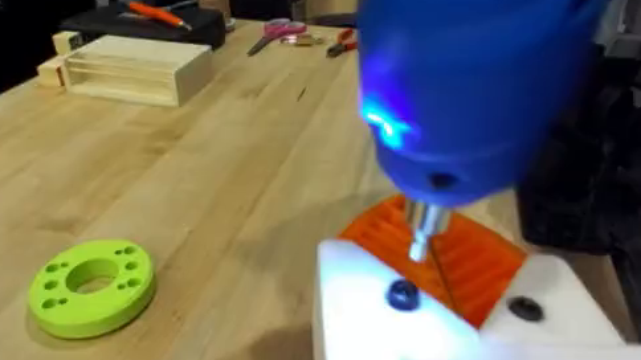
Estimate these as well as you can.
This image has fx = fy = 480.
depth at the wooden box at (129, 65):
65 cm
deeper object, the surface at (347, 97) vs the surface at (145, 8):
the surface at (145, 8)
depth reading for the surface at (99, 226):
43 cm
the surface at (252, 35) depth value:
92 cm
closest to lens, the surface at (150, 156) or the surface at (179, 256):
the surface at (179, 256)
